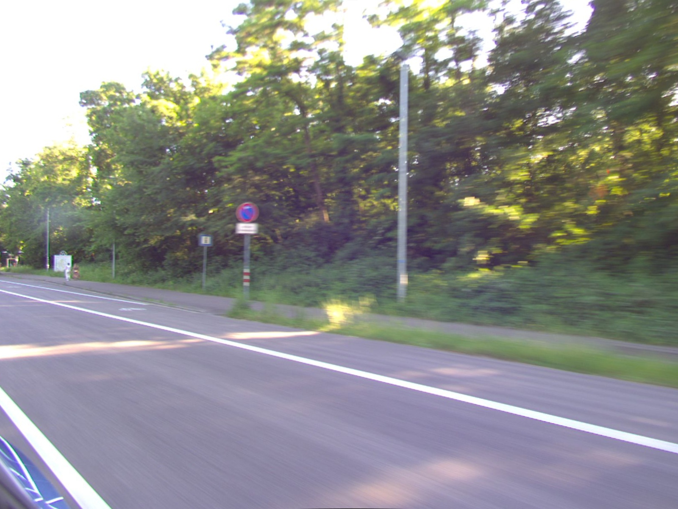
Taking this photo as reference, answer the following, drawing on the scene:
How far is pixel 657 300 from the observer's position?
9.47m

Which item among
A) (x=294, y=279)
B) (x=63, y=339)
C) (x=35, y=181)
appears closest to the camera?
(x=63, y=339)

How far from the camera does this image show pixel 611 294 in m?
10.5

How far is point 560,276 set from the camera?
11.2 metres

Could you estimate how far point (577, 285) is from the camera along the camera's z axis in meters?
11.0

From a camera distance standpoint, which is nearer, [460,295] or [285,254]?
[460,295]

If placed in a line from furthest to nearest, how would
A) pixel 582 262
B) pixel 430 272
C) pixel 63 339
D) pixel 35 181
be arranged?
pixel 35 181 → pixel 430 272 → pixel 582 262 → pixel 63 339

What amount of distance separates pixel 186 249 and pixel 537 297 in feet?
73.4

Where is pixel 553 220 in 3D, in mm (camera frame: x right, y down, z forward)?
(8042, -1222, 15531)

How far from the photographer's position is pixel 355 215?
65.8 feet

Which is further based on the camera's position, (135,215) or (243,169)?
(135,215)

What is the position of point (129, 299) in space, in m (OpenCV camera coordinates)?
(-10.13, 2.11, 20.86)

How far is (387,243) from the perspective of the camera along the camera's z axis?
20.4 meters

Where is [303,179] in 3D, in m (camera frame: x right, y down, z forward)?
(-1.91, -3.90, 22.75)

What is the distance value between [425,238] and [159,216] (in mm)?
16317

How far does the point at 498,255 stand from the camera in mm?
14530

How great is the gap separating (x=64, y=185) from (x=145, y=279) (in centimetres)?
3027

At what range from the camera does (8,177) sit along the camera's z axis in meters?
64.1

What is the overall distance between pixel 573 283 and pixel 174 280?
23186 mm

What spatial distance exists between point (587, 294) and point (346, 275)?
8798 millimetres

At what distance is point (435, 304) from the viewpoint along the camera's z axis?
1321 centimetres

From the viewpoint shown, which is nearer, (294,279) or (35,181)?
(294,279)

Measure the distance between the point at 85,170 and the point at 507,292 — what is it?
5268 cm
